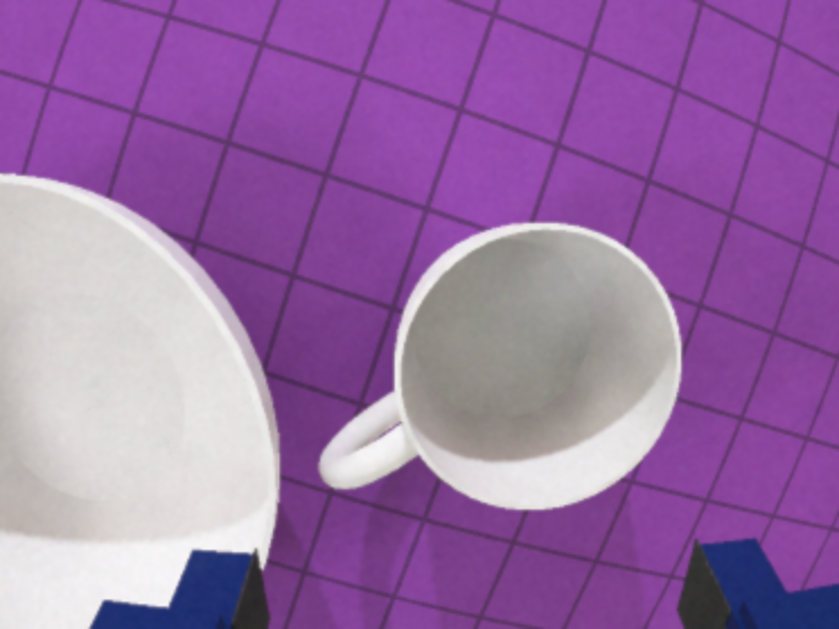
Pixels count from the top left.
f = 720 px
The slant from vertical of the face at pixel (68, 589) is 38 deg.
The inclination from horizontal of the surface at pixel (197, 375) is 33 deg.
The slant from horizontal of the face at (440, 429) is 83 deg.
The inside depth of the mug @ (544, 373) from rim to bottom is 62 mm.
